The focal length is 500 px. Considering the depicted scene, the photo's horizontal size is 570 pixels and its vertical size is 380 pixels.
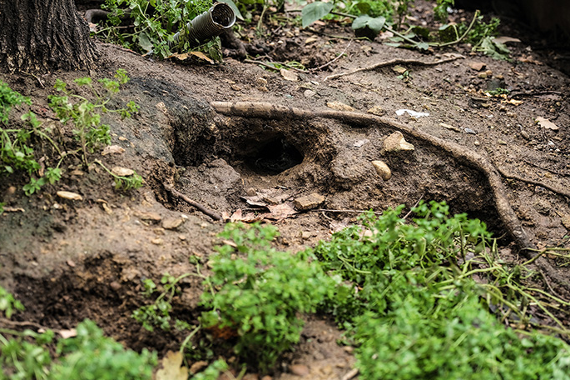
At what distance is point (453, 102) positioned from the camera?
432 cm

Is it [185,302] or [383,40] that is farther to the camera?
[383,40]

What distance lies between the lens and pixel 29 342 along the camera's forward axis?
211 centimetres

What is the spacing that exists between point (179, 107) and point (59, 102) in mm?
1008

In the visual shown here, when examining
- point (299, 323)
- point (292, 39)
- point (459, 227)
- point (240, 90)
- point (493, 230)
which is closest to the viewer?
point (299, 323)

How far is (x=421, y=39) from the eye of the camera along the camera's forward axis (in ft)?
17.8

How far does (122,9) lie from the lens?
4.17m

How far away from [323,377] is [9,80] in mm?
2539

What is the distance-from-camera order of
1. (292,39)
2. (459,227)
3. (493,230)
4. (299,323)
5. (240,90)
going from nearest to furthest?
(299,323) < (459,227) < (493,230) < (240,90) < (292,39)

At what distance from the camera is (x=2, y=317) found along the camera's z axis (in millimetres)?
2071

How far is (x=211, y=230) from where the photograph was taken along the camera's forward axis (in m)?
2.77

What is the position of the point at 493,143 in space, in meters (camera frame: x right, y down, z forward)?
(1.61, -0.36, 3.82)

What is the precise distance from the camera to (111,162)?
2836 millimetres

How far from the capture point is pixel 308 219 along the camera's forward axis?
3.29 m

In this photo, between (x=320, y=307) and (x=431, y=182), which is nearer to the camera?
(x=320, y=307)

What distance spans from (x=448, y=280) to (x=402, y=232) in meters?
0.32

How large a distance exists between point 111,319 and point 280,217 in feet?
4.28

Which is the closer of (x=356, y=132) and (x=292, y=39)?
(x=356, y=132)

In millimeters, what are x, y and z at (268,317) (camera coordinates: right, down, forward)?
(-67, 512, 1990)

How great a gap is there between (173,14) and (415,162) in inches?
88.1

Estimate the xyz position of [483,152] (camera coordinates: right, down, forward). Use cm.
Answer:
(146, -28, 365)

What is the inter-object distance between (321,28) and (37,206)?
12.6 feet

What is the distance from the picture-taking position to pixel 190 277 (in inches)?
95.8
